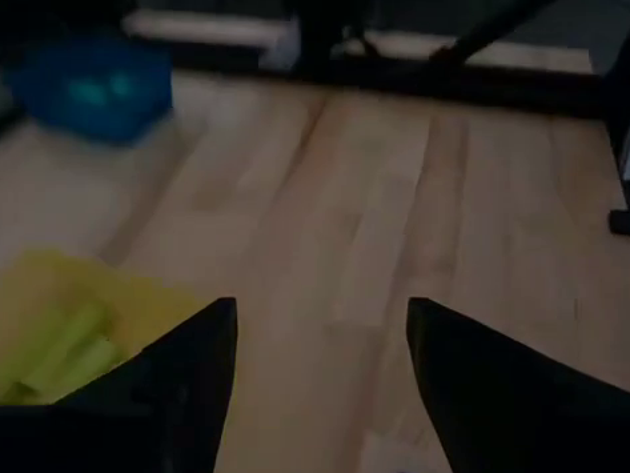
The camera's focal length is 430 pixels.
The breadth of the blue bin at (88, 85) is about 7.7 in.
